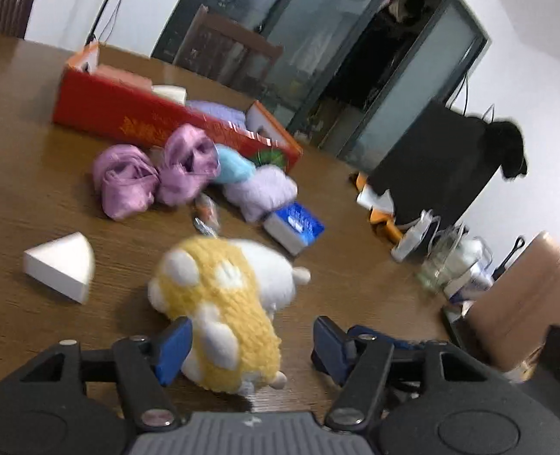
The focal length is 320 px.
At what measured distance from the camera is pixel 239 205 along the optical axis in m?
0.359

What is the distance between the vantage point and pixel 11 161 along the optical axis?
21.3 cm

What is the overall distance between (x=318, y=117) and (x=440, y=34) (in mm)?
1829

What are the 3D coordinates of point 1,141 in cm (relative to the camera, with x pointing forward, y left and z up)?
(22.1, 26.8, 9.0)

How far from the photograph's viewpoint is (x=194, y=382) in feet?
0.561

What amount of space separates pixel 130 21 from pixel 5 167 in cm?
180.1

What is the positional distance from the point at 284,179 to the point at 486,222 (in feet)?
8.507

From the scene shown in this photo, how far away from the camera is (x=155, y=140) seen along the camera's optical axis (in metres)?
0.355

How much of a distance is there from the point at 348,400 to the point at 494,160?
76.5cm

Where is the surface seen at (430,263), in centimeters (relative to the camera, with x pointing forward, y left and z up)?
(54.6, -27.5, -6.2)

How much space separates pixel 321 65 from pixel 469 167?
6.061 ft

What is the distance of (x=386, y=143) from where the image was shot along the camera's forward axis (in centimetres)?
275.2

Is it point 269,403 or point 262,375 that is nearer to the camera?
point 262,375

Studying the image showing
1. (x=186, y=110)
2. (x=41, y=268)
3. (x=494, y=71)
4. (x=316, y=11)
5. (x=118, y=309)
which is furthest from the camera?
(x=494, y=71)

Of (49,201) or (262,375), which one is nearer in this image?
(262,375)

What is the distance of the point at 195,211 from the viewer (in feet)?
1.038

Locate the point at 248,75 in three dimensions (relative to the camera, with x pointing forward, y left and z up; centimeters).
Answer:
(135.5, 13.2, 68.9)

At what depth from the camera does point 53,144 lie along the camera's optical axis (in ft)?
0.874

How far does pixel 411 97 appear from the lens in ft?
8.155

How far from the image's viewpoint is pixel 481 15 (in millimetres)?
1998

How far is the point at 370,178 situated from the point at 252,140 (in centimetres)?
56.3

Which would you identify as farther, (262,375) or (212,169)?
(212,169)

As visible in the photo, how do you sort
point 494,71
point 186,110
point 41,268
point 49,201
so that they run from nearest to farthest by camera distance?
point 41,268 < point 49,201 < point 186,110 < point 494,71
